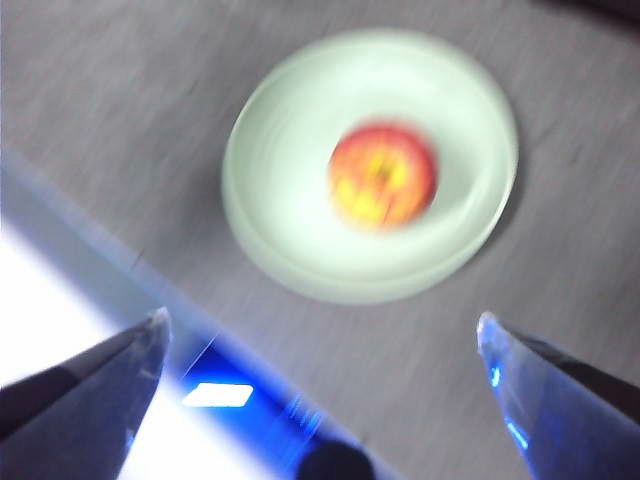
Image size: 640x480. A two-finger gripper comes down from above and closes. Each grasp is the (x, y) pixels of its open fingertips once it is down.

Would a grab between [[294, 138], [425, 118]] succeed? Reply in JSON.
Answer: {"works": false, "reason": "slips"}

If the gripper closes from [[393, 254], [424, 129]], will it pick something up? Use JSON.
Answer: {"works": true}

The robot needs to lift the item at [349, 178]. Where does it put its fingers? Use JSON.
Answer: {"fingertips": [[317, 203], [453, 166]]}

